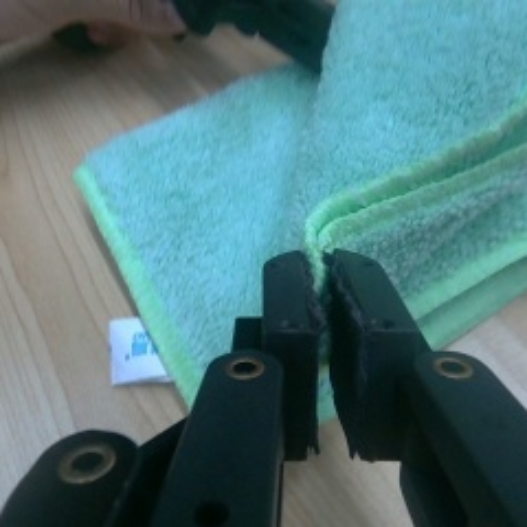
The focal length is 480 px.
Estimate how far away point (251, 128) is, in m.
0.180
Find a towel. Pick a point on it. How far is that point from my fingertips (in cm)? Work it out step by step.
Where the fingertips would meet: at (313, 291), depth: about 11.2 cm
Towel: at (378, 159), depth: about 11.0 cm
Forward = object depth - fingertip depth = 11.0 - 11.2 = -0.2 cm
Right of the fingertips: about 1.5 cm
Down from the fingertips: about -3.0 cm
Distance = sqrt(forward^2 + right^2 + down^2) = sqrt((-0.2)^2 + 1.5^2 + (-3.0)^2) = 3.4 cm
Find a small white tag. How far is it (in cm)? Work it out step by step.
Position in the image: (135, 359)
Edge pixels: (136, 320), (141, 383)
Size in the image = sqrt((141 - 136)^2 + (383 - 320)^2) = 63 px
Actual size: about 2.1 cm
Depth = focal length * actual size / size in the image = 480 * 2.1 / 63 = 16.0 cm
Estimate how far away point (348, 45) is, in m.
0.131
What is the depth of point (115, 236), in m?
0.164
